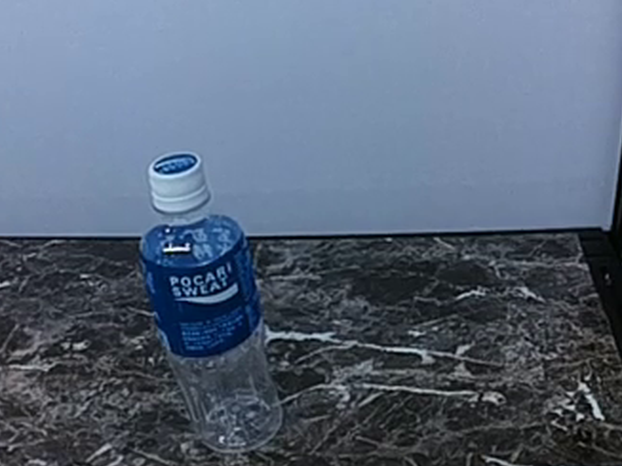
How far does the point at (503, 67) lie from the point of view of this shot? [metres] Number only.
0.568
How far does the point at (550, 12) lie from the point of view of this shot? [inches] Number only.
21.0
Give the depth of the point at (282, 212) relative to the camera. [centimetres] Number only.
68.2
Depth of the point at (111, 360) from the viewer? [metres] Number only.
0.526
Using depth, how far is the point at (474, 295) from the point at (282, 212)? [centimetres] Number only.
22.9
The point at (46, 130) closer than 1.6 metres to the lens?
Yes.
